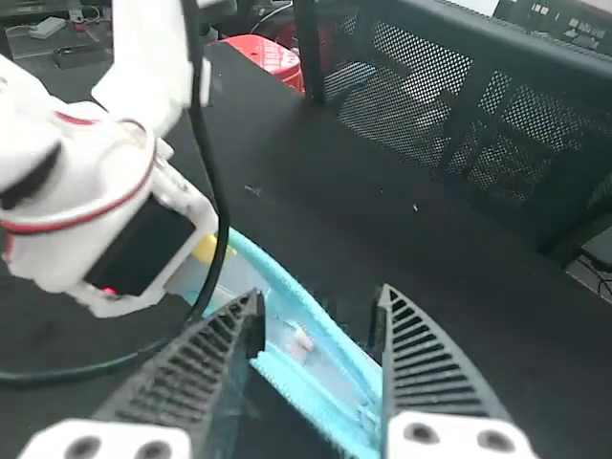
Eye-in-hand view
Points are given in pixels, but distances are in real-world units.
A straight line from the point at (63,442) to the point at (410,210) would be 44.8 cm long.
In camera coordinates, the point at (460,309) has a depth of 40.0 cm.
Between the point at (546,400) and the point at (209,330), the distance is 34.9 cm.
